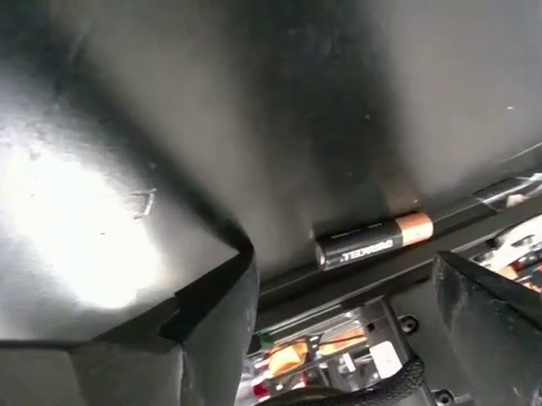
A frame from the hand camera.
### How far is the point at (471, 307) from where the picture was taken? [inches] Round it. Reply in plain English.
The z-distance from the camera to the point at (471, 307) is 3 inches.

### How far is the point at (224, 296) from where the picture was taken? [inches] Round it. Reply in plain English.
The z-distance from the camera to the point at (224, 296) is 3 inches.

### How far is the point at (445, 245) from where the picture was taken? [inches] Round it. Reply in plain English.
The z-distance from the camera to the point at (445, 245) is 5 inches.

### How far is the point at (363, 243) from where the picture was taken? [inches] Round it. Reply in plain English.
The z-distance from the camera to the point at (363, 243) is 5 inches.

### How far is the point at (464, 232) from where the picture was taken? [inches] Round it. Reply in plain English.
The z-distance from the camera to the point at (464, 232) is 5 inches.

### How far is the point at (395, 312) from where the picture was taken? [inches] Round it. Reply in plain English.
The z-distance from the camera to the point at (395, 312) is 5 inches.

